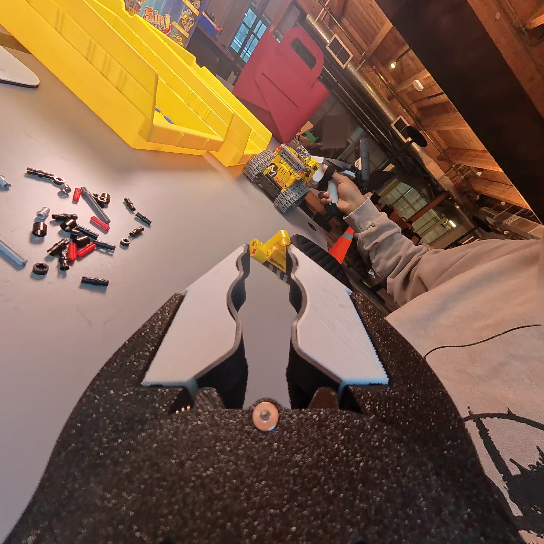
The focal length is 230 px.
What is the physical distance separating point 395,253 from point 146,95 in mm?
606

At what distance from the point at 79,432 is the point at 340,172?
66.4cm

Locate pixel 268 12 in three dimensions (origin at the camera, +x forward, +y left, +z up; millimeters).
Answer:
(4105, 64, 4665)

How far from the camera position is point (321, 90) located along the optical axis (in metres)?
0.927

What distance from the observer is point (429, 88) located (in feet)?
15.612

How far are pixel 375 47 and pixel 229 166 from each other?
664.8cm

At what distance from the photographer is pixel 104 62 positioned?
0.894 feet

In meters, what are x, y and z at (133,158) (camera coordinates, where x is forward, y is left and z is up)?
(0.305, 0.185, 0.151)

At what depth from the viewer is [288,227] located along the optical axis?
551 mm

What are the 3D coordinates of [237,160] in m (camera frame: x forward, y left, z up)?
(0.513, 0.079, 0.251)

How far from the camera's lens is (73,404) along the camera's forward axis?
0.399 ft

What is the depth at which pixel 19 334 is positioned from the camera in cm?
12.5

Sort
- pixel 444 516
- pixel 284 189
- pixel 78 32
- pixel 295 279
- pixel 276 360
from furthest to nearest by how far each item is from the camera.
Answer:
pixel 284 189 → pixel 78 32 → pixel 276 360 → pixel 295 279 → pixel 444 516

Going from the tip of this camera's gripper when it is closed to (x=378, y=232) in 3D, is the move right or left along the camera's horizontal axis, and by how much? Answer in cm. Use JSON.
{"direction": "right", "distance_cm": 27.9}

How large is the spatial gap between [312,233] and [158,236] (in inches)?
18.89

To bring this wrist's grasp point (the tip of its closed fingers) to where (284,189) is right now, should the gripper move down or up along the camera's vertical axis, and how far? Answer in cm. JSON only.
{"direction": "up", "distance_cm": 19.4}

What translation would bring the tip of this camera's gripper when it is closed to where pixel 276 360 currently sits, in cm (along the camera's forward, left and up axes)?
(9.0, -0.5, -10.8)

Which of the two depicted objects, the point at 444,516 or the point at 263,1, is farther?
the point at 263,1

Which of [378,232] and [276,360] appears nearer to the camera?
[276,360]

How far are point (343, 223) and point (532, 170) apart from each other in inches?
108.40

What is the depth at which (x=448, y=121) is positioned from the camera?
4930mm

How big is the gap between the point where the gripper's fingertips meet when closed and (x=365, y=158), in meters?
0.588

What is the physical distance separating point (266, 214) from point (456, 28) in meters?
4.205

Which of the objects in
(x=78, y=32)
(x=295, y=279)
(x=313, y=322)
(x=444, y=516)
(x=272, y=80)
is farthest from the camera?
(x=272, y=80)

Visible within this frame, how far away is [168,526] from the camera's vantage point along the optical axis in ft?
0.124

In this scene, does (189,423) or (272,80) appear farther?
(272,80)

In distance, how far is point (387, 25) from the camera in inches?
164.46
